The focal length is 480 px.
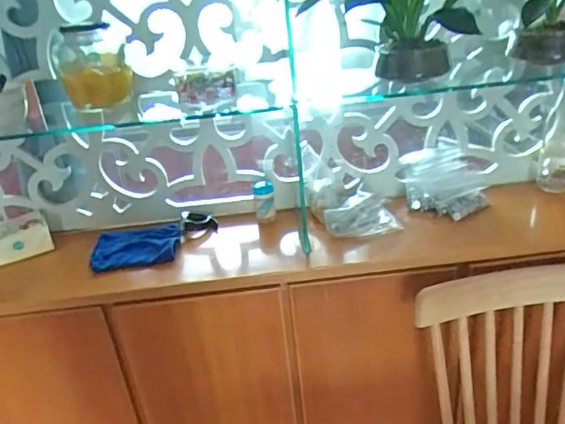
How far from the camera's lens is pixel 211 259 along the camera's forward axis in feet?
3.696

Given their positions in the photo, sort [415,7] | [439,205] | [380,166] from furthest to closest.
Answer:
[380,166], [439,205], [415,7]

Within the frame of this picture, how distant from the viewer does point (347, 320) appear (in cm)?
94.0

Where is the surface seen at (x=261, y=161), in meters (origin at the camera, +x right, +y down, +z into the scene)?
(-0.050, -0.123, 1.177)

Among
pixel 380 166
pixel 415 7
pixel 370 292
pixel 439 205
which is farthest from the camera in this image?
pixel 380 166

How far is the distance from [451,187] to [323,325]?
38.6cm

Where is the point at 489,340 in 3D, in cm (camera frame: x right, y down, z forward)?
(37.7, 23.4, 88.0)

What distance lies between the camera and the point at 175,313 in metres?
0.905

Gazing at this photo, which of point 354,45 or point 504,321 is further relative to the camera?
point 354,45

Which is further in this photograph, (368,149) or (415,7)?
(368,149)

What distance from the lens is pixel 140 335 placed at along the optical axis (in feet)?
3.044

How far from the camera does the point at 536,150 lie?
1050 millimetres

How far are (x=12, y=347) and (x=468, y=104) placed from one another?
1.033 meters

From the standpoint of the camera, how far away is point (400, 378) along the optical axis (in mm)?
986

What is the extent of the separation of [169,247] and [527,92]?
79.9 centimetres

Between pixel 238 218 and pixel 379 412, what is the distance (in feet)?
1.697

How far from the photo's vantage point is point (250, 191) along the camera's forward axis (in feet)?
3.562

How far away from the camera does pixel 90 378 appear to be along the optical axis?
974mm

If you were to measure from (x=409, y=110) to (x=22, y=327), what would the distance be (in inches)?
34.14

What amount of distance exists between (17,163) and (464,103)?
38.40 inches

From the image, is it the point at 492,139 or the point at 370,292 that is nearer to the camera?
the point at 370,292

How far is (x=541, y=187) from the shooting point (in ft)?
3.390

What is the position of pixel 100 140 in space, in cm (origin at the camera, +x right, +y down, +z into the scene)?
(-39.6, -15.5, 105.4)
